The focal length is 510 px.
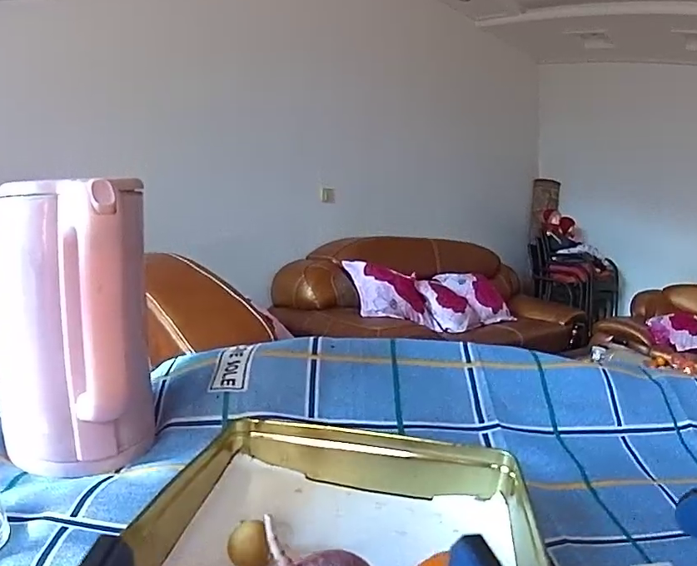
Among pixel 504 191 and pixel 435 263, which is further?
pixel 504 191

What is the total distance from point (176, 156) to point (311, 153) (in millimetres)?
851

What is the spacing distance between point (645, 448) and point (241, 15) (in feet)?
9.510

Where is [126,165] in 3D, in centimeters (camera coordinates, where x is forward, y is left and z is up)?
(230.9, 105.7, 62.9)

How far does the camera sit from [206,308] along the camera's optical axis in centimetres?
131.5

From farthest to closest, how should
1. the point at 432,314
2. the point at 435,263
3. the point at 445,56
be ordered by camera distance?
the point at 445,56 > the point at 435,263 > the point at 432,314

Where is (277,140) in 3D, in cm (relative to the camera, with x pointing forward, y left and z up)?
(285.5, 38.3, 83.8)

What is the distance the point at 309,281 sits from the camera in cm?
272.6

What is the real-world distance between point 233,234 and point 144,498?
2.517 m

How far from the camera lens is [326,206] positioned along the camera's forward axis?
311.2 cm

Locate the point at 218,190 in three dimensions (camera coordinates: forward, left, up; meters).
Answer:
(2.653, 0.675, 0.517)

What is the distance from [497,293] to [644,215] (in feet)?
6.042

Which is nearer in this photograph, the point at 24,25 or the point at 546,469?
the point at 546,469

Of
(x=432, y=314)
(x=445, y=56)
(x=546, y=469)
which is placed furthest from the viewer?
(x=445, y=56)

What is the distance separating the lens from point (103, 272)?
0.283 metres

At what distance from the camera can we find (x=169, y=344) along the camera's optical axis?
1.234 metres

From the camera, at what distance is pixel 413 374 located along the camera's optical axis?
1.584ft

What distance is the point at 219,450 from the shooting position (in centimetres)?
31.0

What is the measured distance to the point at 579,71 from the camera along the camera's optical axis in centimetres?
427.4

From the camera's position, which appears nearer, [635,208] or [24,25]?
[24,25]

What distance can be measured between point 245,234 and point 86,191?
2.542 meters

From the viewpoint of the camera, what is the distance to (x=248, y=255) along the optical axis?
110.40 inches

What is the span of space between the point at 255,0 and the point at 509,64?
8.379 feet
